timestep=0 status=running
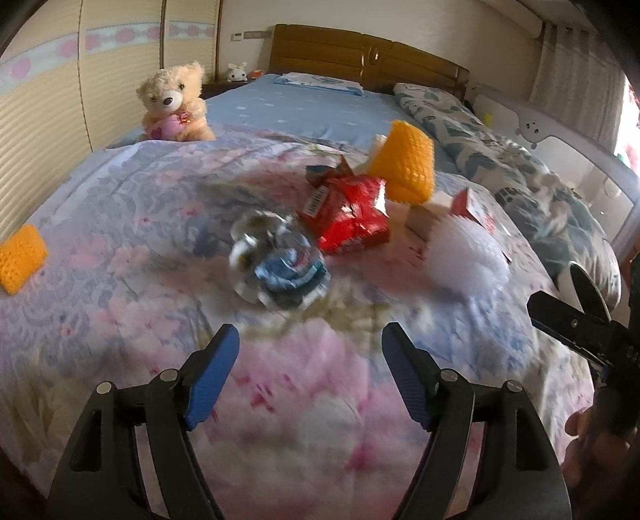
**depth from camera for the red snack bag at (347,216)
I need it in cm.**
18.0 cm

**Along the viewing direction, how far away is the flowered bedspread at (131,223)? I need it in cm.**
21.1 cm

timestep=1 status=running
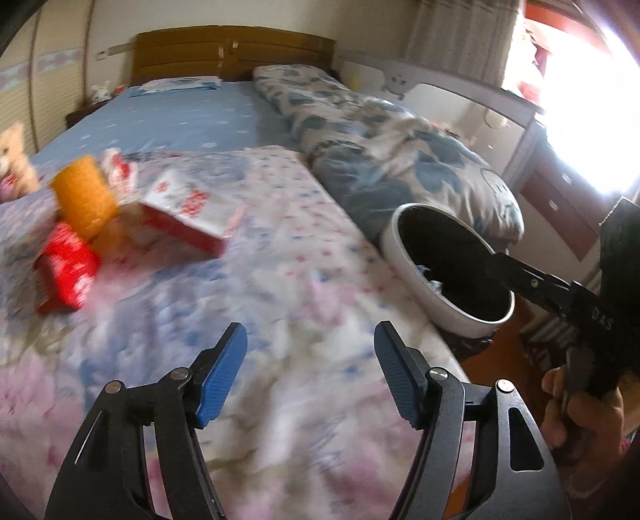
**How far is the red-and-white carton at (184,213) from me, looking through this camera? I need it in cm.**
18.2 cm

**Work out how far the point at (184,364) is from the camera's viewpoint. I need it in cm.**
13.9 cm

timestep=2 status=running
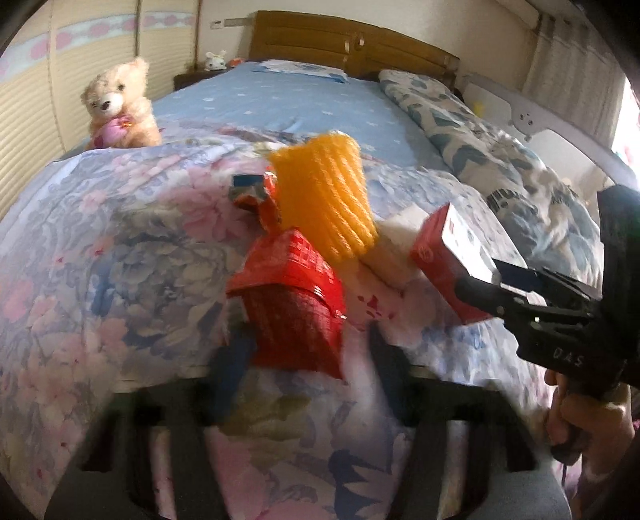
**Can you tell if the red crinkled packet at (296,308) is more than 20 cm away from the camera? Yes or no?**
No

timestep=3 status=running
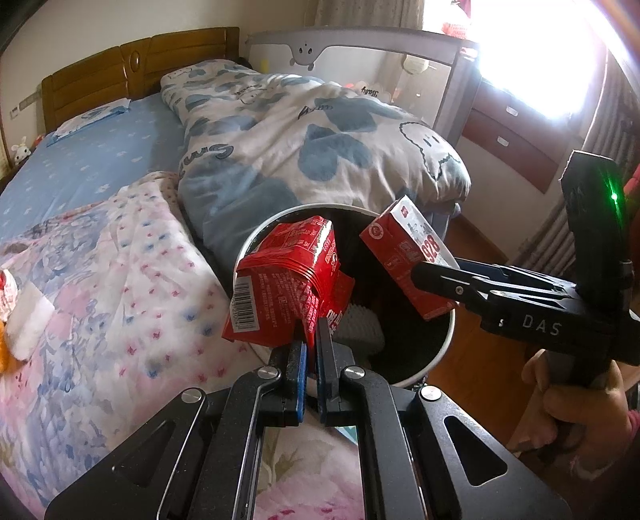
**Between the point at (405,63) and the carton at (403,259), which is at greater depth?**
The point at (405,63)

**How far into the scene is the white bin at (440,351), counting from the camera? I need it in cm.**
16.4 cm

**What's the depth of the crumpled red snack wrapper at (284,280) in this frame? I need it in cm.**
10.9 cm

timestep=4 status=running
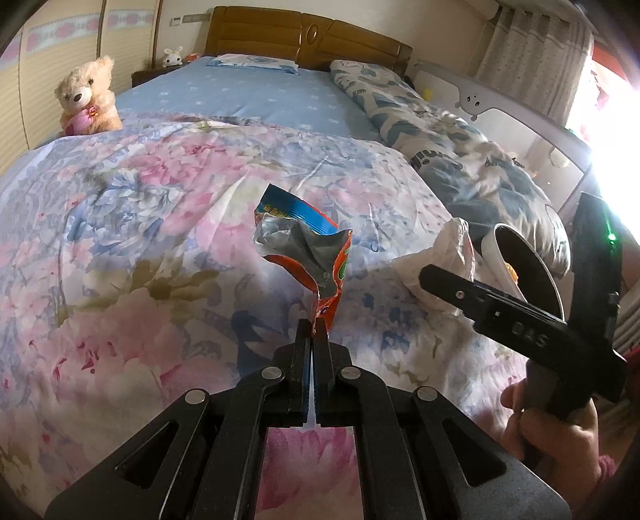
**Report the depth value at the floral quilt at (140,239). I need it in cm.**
16.7 cm

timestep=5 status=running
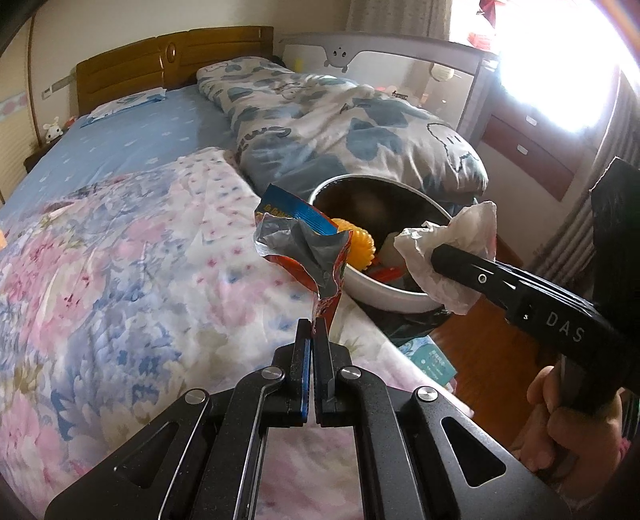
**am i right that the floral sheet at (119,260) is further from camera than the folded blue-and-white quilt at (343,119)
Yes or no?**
No

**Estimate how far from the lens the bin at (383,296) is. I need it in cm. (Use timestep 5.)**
19.7 cm

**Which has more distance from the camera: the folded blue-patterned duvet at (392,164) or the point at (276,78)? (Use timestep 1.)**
The point at (276,78)

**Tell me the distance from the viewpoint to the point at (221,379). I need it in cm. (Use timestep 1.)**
8.0 cm

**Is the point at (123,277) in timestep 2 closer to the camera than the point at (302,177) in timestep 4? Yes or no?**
Yes

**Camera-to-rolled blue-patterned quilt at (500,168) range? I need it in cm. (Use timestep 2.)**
40.5 cm

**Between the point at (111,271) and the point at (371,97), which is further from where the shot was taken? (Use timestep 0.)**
The point at (371,97)

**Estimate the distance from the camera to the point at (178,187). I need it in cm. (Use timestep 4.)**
21.8 cm

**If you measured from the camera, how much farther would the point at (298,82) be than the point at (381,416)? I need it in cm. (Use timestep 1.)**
119.0 cm

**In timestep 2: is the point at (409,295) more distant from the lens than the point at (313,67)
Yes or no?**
No

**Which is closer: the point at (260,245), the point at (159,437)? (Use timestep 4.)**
The point at (159,437)

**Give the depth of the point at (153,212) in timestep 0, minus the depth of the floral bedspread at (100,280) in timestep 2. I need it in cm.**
8.3 cm

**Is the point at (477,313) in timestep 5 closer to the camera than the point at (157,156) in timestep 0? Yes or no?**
No

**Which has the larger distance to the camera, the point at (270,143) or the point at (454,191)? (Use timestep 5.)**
The point at (454,191)

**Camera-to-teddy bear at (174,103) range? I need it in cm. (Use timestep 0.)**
33.5 cm

